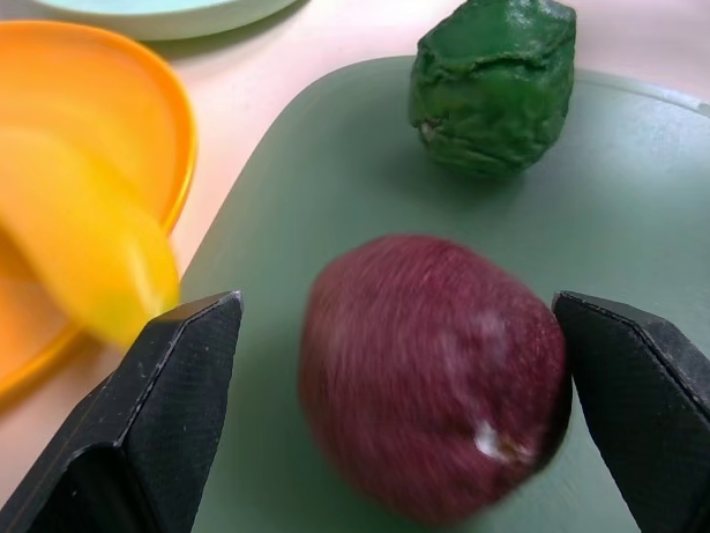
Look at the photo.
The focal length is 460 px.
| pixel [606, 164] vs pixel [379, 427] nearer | pixel [379, 427] |
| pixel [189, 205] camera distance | 17.9 cm |
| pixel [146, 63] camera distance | 20.5 cm |
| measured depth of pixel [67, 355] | 14.5 cm |
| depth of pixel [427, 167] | 17.8 cm |
